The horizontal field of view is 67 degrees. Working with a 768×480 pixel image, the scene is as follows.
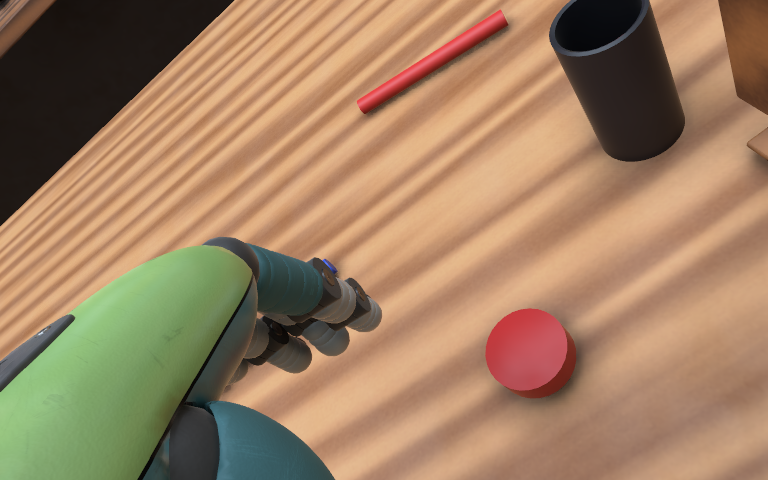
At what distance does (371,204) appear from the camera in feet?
1.475

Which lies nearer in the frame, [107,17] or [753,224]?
[753,224]

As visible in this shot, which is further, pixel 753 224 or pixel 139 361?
pixel 753 224

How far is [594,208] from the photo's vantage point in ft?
1.107

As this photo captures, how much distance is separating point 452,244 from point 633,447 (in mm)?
166

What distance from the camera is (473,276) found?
362 mm

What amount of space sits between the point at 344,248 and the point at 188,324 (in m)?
0.338

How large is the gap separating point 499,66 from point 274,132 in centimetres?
24.8

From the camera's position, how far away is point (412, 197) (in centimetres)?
42.8

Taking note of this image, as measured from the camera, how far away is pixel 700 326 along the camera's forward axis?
275mm

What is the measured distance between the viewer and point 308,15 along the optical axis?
0.672 meters

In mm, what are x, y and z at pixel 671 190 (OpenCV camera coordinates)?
(158, -27, 316)

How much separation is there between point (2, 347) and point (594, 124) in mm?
726

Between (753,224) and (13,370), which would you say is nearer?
(13,370)

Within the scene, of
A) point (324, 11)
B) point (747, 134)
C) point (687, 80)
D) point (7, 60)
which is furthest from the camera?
point (7, 60)

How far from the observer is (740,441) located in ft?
0.801

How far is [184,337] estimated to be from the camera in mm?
102

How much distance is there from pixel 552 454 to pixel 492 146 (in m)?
0.211

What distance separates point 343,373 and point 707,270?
22.4 centimetres

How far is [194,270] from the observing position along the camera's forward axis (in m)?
0.119

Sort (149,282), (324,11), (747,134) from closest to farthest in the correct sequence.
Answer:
(149,282), (747,134), (324,11)

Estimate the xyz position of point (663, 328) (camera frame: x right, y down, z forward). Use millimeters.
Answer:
(138, 44, 284)

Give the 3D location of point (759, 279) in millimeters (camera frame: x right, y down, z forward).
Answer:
(176, 19, 270)
